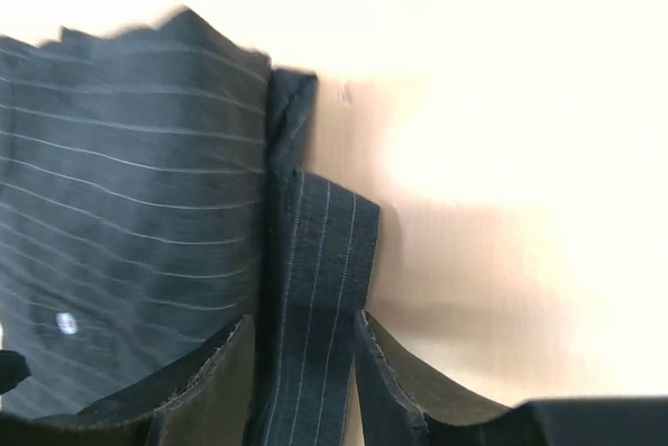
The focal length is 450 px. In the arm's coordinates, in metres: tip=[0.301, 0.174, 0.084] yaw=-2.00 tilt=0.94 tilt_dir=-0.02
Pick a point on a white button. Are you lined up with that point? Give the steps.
White button: at (65, 320)
Where the gripper would land if lowered vertically: (347, 311)
Gap right in the picture ~ -0.157 m
Gap up in the picture ~ -0.011 m
Picture right, in the arm's axes = (cos(yaw), sin(yaw)) = (cos(-2.00), sin(-2.00)) = (-0.416, -0.909)
Picture up, in the arm's axes = (-sin(yaw), cos(yaw)) = (0.909, -0.416)
Move = gap right * picture right + gap up * picture up = -0.157 * (-0.416, -0.909) + (-0.011) * (0.909, -0.416) = (0.055, 0.147) m
Target = tip + move = (0.301, 0.174) + (0.055, 0.147) = (0.356, 0.321) m
Distance to move = sqrt(0.055**2 + 0.147**2) = 0.157 m
Lined up (within 0.02 m)? 0.157 >= 0.02, so no
